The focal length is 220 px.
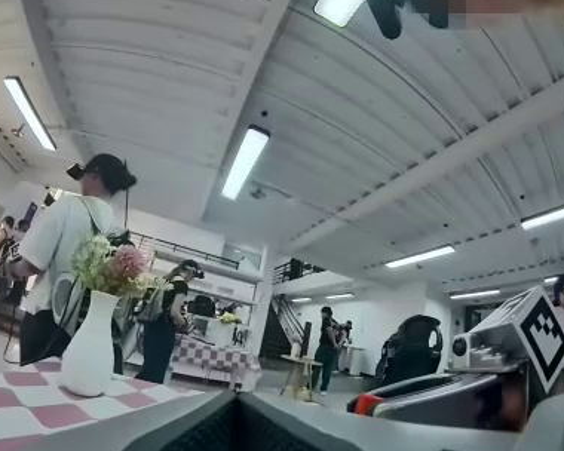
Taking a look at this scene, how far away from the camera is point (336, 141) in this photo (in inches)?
94.11

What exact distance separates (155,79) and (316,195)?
2410 mm

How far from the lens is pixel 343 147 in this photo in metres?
2.453

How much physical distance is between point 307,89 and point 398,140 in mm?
1025

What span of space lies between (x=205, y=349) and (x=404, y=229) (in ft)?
11.301

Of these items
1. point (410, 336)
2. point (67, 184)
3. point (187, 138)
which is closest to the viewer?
point (410, 336)

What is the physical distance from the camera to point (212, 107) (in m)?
2.139

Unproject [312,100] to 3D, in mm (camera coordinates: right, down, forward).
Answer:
(295, -1139, 2002)

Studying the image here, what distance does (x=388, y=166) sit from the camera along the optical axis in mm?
2569

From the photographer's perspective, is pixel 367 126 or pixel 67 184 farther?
pixel 67 184

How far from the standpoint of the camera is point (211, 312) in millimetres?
3534

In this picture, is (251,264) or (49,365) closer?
(49,365)

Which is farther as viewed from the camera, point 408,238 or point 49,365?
point 408,238

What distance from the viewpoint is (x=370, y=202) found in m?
3.005

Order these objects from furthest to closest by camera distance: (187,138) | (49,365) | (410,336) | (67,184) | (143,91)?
(67,184) → (187,138) → (143,91) → (410,336) → (49,365)

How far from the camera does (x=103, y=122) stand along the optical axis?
7.316ft

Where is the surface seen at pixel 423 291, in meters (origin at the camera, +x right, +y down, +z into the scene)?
(3.322, 1.375, 4.738)

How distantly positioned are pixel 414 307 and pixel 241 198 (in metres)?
4.512

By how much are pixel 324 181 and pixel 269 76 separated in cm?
149.8

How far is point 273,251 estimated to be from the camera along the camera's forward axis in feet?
14.543

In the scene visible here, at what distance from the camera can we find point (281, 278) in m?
5.429

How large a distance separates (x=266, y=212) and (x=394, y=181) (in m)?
2.039

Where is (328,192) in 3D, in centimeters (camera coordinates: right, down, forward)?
(64.6, -46.7, 317.9)
